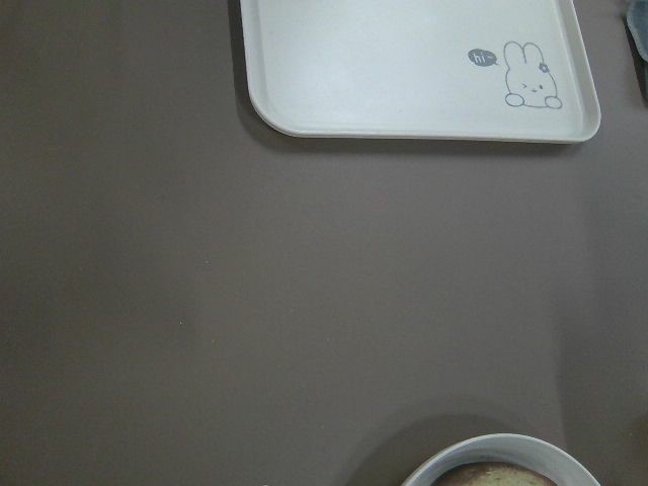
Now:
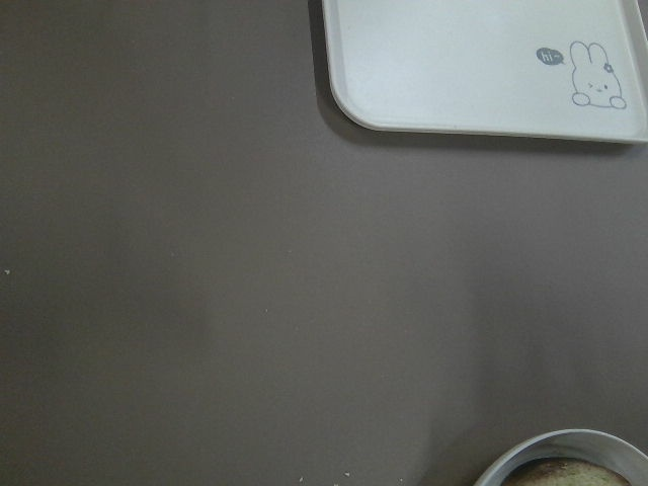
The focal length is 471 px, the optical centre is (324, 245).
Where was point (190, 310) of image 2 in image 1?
[98, 325]
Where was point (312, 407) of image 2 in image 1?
[227, 420]
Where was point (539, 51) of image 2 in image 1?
[471, 52]
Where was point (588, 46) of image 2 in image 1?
[523, 45]
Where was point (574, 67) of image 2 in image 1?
[508, 67]
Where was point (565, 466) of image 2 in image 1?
[490, 471]
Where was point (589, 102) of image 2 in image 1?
[523, 103]
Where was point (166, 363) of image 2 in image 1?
[71, 381]
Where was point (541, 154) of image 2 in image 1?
[472, 156]
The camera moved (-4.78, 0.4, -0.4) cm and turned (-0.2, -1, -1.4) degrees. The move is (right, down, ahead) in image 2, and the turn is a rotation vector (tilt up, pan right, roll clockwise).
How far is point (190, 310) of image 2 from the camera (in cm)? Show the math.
Same point in image 1: (98, 325)
Lens distortion: small
Without the rotation = (98, 325) rotated by (0.2, 1, 1.4) degrees = (106, 317)
Parallax in x = 106 − 190 = -84 px
Pixels from centre = 106 − 324 = -218 px
Depth = (focal length × move right − pixels from centre × move ahead) / parallax = (471 × (-4.78) − (-218) × (-0.4)) / (-84) = (-2251.38 − 87.2) / (-84) = -2338.58 / (-84) = 27.8 cm
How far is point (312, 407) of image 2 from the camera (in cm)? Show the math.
Same point in image 1: (227, 420)
Lens distortion: small
Without the rotation = (227, 420) rotated by (0.2, 1, 1.4) degrees = (231, 415)
Parallax in x = 231 − 312 = -81 px
Pixels from centre = 231 − 324 = -93 px
Depth = (focal length × move right − pixels from centre × move ahead) / parallax = (471 × (-4.78) − (-93) × (-0.4)) / (-81) = (-2251.38 − 37.2) / (-81) = -2288.58 / (-81) = 28.3 cm
